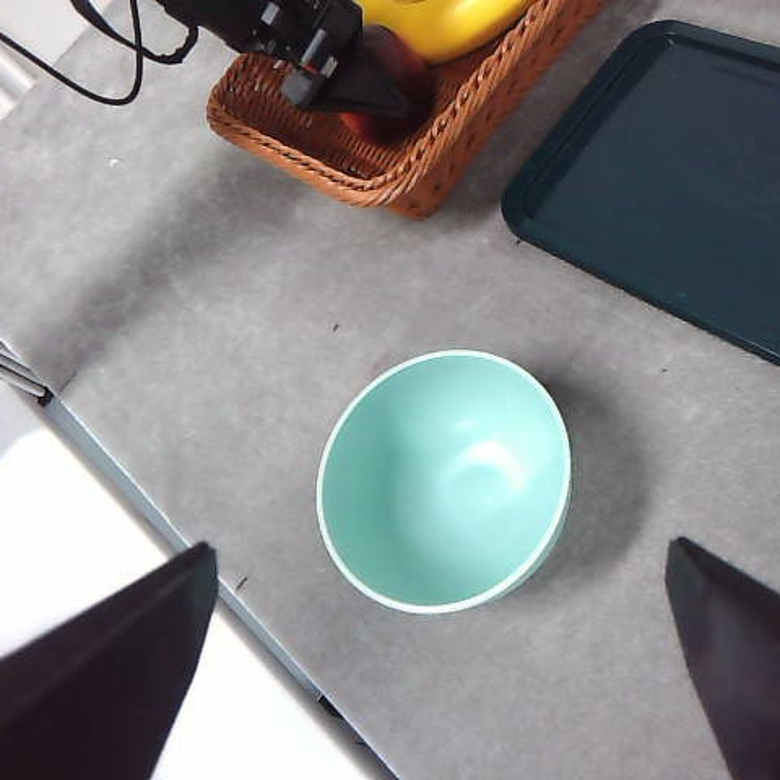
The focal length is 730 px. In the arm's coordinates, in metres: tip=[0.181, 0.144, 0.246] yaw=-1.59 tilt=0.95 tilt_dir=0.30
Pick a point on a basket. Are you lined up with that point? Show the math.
Basket: pixel (408, 177)
Going straight down, the gripper lands at: (651, 707)
Gap right in the picture ≈ -0.084 m
Gap up in the picture ≈ 0.255 m
Picture right, in the arm's axes = (cos(yaw), sin(yaw)) = (cos(-1.59), sin(-1.59)) = (-0.019, -1.000)
Picture up, in the arm's axes = (-sin(yaw), cos(yaw)) = (1.000, -0.019)
Move = gap right * picture right + gap up * picture up = -0.084 * (-0.019, -1.000) + 0.255 * (1.000, -0.019) = (0.257, 0.079) m
Goal = tip + move = (0.181, 0.144) + (0.257, 0.079) = (0.438, 0.223) m
Distance to move = sqrt(0.257^2 + 0.079^2) = 0.269 m
Lined up (within 0.02 m)? 0.269 >= 0.02, so no
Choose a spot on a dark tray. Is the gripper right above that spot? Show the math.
Dark tray: pixel (756, 187)
Going straight down, the gripper lands at: (651, 707)
Gap right in the picture ≈ 0.085 m
Gap up in the picture ≈ 0.244 m
Picture right, in the arm's axes = (cos(yaw), sin(yaw)) = (cos(-1.59), sin(-1.59)) = (-0.019, -1.000)
Picture up, in the arm's axes = (-sin(yaw), cos(yaw)) = (1.000, -0.019)
Move = gap right * picture right + gap up * picture up = 0.085 * (-0.019, -1.000) + 0.244 * (1.000, -0.019) = (0.242, -0.090) m
Goal = tip + move = (0.181, 0.144) + (0.242, -0.090) = (0.423, 0.054) m
Distance to move = sqrt(0.242^2 + (-0.090)^2) = 0.258 m
Lined up (within 0.02 m)? 0.258 >= 0.02, so no
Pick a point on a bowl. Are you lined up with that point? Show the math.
Bowl: pixel (446, 472)
Going straight down, the gripper lands at: (651, 707)
Gap right in the picture ≈ -0.088 m
Gap up in the picture ≈ 0.112 m
Picture right, in the arm's axes = (cos(yaw), sin(yaw)) = (cos(-1.59), sin(-1.59)) = (-0.019, -1.000)
Picture up, in the arm's axes = (-sin(yaw), cos(yaw)) = (1.000, -0.019)
Move = gap right * picture right + gap up * picture up = -0.088 * (-0.019, -1.000) + 0.112 * (1.000, -0.019) = (0.114, 0.086) m
Goal = tip + move = (0.181, 0.144) + (0.114, 0.086) = (0.295, 0.230) m
Distance to move = sqrt(0.114^2 + 0.086^2) = 0.143 m
Lined up (within 0.02 m)? 0.143 >= 0.02, so no
